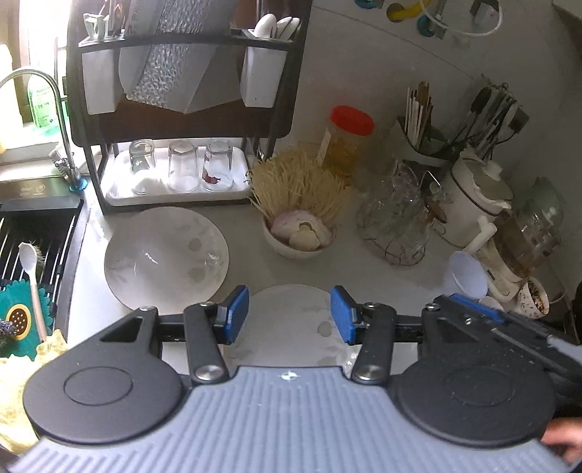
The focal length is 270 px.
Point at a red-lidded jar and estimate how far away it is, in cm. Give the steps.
Pixel: (347, 140)
Endpoints: (324, 134), (360, 150)
Size in pixels = sqrt((360 - 324)^2 + (150 - 134)^2) = 39 px
Physical size: about 8.1 cm
Depth = focal length * physical size / size in pixels = 270 * 8.1 / 39 = 56.1 cm
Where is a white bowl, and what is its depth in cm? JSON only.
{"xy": [290, 250], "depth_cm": 38.3}
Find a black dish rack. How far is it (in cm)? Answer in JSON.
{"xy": [182, 120], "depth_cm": 38.5}
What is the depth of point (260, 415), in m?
0.046
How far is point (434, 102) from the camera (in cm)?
56.3
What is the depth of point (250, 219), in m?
0.477
